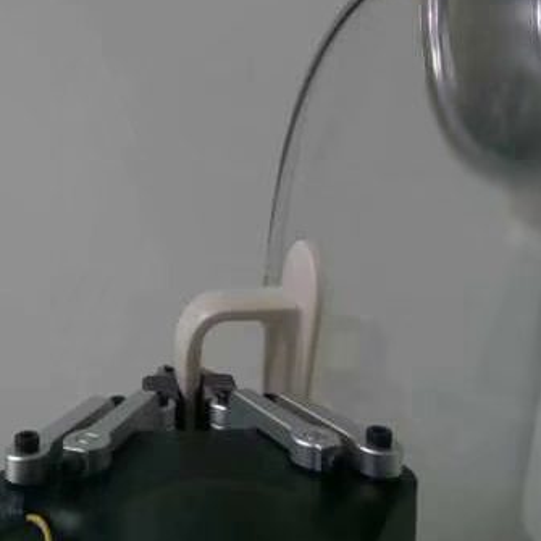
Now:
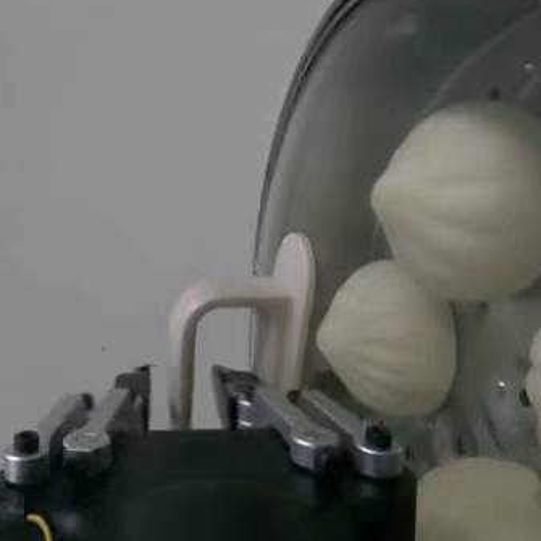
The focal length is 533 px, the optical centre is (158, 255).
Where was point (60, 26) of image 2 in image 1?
out of view
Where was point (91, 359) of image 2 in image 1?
[237, 65]
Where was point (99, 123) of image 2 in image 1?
out of view
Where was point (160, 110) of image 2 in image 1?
out of view
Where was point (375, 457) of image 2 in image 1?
on the gripper
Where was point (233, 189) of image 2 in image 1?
out of view
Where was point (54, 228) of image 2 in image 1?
out of view
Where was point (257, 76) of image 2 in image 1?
out of view
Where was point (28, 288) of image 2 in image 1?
out of view
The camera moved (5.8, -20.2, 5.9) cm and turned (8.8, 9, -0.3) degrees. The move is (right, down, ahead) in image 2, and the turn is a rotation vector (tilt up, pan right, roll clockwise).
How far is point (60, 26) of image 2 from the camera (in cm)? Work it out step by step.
In image 1: out of view, so can't triangulate
Depth ≈ 47.1 cm
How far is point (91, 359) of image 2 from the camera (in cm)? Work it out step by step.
In image 1: (237, 65)
Lens distortion: small
With the camera's turn undone = (237, 65) rotated by (-8.8, -9, 0.3) degrees = (152, 155)
Shift in y = 155 - 359 = -204 px
Pixels from centre = 155 - 255 = -100 px
Depth = (focal length * move down - pixels from centre * move ahead) / shift = (533 * (-20.2) - (-100) * 5.9) / (-204) = (-10766.6 - (-590)) / (-204) = -10176.6 / (-204) = 49.9 cm
